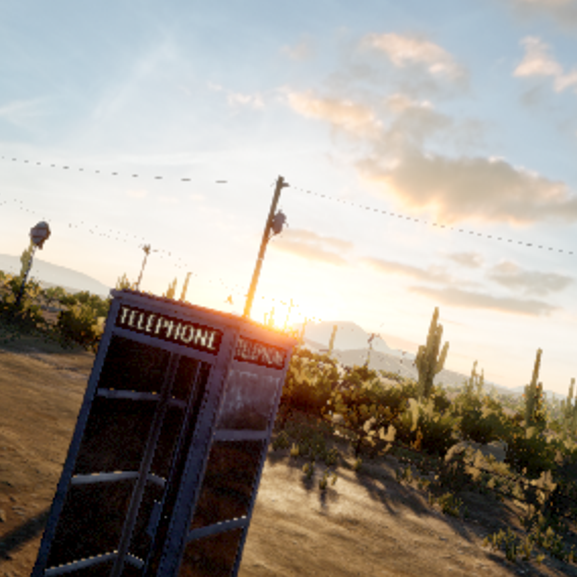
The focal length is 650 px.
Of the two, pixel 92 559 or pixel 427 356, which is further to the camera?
pixel 427 356

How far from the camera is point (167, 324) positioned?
4231 millimetres

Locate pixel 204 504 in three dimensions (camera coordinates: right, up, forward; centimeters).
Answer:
(-54, -132, 413)

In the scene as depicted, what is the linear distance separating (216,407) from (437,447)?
21.8m

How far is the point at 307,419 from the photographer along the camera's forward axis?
25.0m

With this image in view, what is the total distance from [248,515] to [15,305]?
1043 inches

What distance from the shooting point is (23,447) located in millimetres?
10035

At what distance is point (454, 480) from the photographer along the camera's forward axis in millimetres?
19080

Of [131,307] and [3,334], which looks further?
[3,334]

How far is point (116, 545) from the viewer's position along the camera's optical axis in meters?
5.06

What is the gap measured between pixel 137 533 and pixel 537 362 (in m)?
77.1

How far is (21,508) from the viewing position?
7.59 metres

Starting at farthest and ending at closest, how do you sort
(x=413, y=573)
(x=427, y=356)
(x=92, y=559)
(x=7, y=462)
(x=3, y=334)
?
(x=427, y=356), (x=3, y=334), (x=413, y=573), (x=7, y=462), (x=92, y=559)

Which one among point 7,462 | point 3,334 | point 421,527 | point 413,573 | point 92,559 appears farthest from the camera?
point 3,334

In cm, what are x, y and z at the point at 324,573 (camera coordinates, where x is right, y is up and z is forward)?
(39, -364, 889)

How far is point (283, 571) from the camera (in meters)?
8.42

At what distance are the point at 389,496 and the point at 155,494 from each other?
436 inches

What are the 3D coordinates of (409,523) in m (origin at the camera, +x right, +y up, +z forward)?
(2.20, -4.41, 13.21)

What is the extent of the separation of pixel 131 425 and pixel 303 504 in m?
7.89

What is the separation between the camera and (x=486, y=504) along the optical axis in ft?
59.9

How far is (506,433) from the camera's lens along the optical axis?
4040cm

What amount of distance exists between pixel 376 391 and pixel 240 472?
3351 cm

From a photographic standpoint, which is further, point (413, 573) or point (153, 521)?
point (413, 573)
